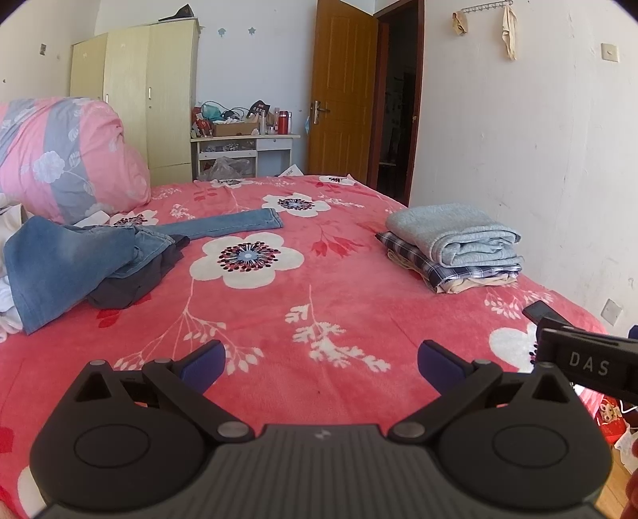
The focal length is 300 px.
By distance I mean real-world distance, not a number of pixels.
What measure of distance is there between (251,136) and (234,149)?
191 millimetres

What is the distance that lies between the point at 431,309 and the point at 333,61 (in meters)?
2.61

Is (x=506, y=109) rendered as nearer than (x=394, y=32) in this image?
Yes

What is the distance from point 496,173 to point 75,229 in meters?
1.85

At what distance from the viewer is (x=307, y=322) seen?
1.430ft

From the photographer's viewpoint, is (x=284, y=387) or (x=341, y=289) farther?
(x=341, y=289)

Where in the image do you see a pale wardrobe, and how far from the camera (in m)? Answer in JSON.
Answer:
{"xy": [151, 104], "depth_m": 1.904}

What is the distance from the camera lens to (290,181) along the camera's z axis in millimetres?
1402

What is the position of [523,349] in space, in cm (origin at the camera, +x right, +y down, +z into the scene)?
(31.7, 11.9, 37.7)

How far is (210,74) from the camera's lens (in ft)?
7.28

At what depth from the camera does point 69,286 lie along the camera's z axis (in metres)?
0.38

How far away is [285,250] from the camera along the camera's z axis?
67.1 centimetres

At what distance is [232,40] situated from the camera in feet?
6.92

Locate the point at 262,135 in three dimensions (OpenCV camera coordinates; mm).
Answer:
(-483, -1134, 2250)

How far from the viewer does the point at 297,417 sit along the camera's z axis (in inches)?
11.35

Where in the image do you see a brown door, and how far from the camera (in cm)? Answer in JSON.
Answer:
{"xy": [343, 92], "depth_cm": 241.7}

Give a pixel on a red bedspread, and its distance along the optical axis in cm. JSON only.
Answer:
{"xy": [319, 304], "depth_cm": 48.6}

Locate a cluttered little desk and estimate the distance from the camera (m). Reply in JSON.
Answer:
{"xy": [243, 140], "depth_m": 2.276}

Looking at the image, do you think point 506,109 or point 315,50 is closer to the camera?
point 506,109

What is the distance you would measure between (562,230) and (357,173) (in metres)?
2.22

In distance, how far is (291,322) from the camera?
43.4 centimetres
